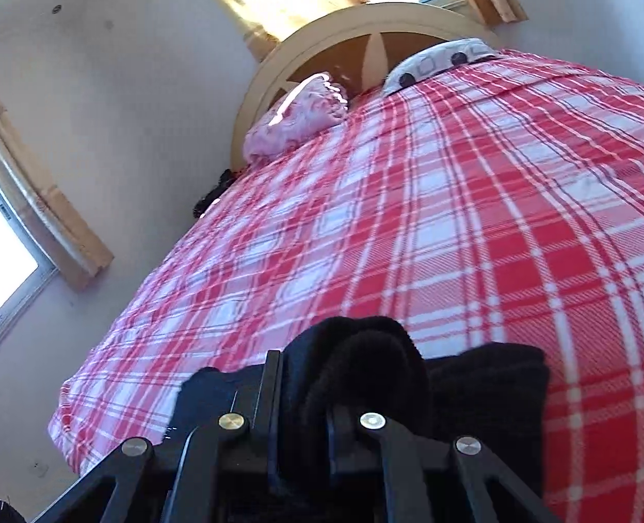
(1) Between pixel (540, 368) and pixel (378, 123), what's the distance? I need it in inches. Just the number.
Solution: 36.0
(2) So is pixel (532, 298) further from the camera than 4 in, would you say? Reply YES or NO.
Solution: YES.
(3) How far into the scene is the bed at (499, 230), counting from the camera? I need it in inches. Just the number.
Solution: 9.6
